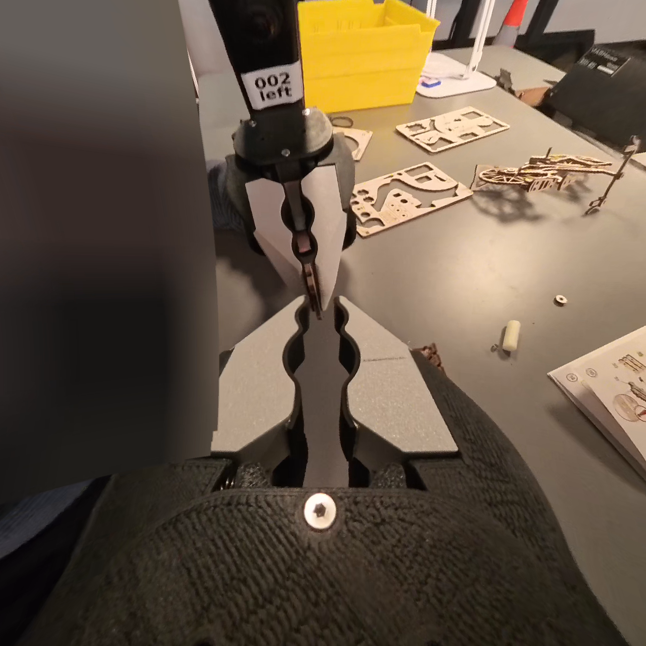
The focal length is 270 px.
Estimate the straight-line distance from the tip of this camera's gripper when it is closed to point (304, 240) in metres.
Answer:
0.064

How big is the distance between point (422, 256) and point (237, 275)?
0.195 metres

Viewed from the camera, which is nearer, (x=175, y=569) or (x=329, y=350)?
(x=175, y=569)

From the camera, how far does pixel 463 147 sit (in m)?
0.410

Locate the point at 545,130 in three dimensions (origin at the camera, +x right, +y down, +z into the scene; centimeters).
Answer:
(35.9, -31.1, 43.7)

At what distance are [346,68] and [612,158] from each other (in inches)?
16.32

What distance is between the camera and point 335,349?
230 millimetres

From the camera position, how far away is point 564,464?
181 mm

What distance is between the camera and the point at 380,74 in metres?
0.446

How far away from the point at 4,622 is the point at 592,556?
1.411 feet

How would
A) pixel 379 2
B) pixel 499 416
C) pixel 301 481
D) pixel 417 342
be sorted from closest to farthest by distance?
1. pixel 301 481
2. pixel 499 416
3. pixel 417 342
4. pixel 379 2

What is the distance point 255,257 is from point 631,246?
40.4cm

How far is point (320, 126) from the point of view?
196 millimetres

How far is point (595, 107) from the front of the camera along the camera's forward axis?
48.1 cm

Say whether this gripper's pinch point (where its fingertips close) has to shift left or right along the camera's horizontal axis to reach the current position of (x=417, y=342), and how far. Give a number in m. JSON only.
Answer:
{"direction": "right", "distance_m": 0.081}

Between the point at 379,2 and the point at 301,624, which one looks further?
the point at 379,2

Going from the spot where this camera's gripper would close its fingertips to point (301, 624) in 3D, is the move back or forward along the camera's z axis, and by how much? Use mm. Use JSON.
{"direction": "back", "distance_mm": 115}

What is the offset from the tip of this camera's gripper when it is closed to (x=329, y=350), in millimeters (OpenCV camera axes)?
(6, 37, 77)

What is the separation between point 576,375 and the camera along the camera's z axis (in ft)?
0.678

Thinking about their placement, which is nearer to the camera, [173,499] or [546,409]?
[173,499]

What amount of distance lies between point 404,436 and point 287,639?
0.138 feet

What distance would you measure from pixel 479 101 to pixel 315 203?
0.550 meters

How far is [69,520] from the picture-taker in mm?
241

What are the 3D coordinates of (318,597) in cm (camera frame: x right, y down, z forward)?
(-0.1, 4.1, 4.1)

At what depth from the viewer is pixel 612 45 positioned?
2743 millimetres

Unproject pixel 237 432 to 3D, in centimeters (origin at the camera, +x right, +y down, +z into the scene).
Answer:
(-2.2, 2.8, 6.8)

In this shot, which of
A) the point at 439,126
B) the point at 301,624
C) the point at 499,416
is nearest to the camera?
the point at 301,624
